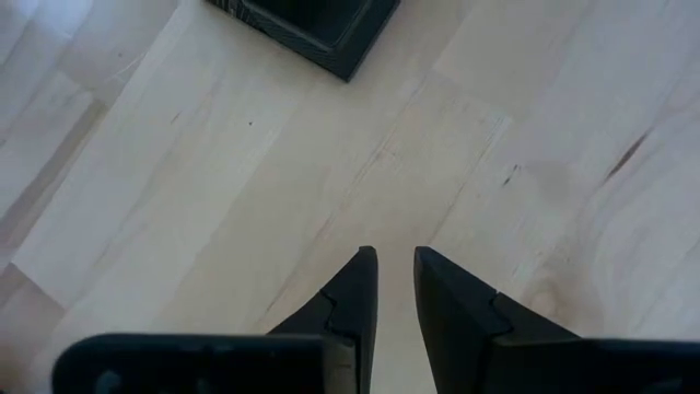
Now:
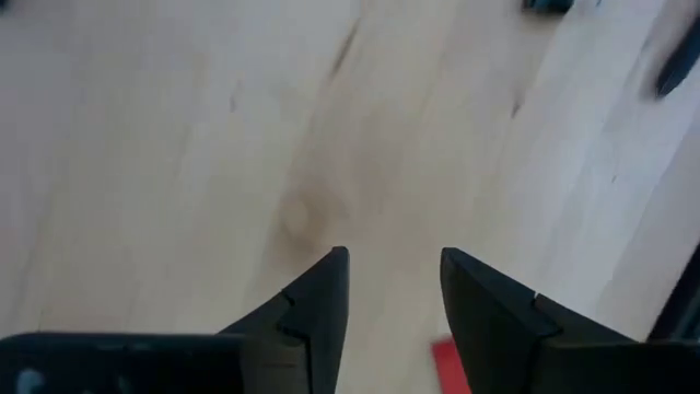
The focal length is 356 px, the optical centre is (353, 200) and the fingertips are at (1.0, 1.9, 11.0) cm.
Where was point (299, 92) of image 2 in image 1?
[572, 187]
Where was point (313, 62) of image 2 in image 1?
[592, 162]
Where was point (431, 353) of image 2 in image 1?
out of view
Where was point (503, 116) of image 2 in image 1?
out of view
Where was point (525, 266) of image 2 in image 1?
out of view
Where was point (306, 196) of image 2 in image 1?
[557, 289]
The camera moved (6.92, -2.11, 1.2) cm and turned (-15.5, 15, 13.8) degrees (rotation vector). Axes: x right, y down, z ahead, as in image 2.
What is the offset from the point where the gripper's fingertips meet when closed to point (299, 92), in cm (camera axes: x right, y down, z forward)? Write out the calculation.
In image 1: (572, 187)
Lens distortion: small
Corrected for the turn = (572, 187) rotated by (15.5, -15, -13.8) degrees = (449, 55)
Shift in x = 449 - 299 = 150 px
Pixels from centre = 449 - 353 = 96 px
Depth = (focal length × move right - pixels from centre × move ahead) / shift = (356 × 6.92 - 96 × 1.2) / 150 = (2463.52 - 115.2) / 150 = 2348.32 / 150 = 15.7 cm
Right of the camera = (x - centre x) × depth / focal length = (299 - 353) × 15.7 / 356 = -2.4 cm
Down from the camera = (y - centre y) × depth / focal length = (92 - 200) × 15.7 / 356 = -4.8 cm
From the fingertips = (right, down, depth) - fingertips = (-2.4, -4.8, 15.7) - (1.0, 1.9, 11.0) = (-3.4, -6.7, 4.7) cm
Between the fingers? no
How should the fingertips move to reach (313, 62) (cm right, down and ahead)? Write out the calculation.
In image 1: (592, 162)
Lens distortion: small
Corrected for the turn = (592, 162) rotated by (15.5, -15, -13.8) degrees = (463, 27)
Shift in x = 463 - 313 = 150 px
Pixels from centre = 463 - 353 = 110 px
Depth = (focal length × move right - pixels from centre × move ahead) / shift = (356 × 6.92 - 110 × 1.2) / 150 = (2463.52 - 132) / 150 = 2331.52 / 150 = 15.5 cm
Right of the camera = (x - centre x) × depth / focal length = (313 - 353) × 15.5 / 356 = -1.7 cm
Down from the camera = (y - centre y) × depth / focal length = (62 - 200) × 15.5 / 356 = -6.0 cm
From the fingertips = (right, down, depth) - fingertips = (-1.7, -6.0, 15.5) - (1.0, 1.9, 11.0) = (-2.7, -7.9, 4.5) cm
Between the fingers? no
